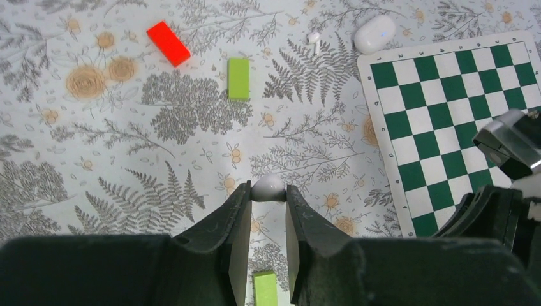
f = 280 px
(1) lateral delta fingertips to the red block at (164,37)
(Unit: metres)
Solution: 0.125 m to the left
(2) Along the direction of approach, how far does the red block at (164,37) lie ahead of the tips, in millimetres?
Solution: 232 mm
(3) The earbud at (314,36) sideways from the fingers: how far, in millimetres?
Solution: 59 mm to the right
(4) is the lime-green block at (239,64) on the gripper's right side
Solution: no
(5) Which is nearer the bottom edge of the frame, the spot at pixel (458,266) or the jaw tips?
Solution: the spot at pixel (458,266)
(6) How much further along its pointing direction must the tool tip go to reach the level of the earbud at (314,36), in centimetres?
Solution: 27.4 cm
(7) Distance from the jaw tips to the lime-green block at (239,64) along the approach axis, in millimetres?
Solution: 222 mm
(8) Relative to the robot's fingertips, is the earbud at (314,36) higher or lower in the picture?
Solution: higher
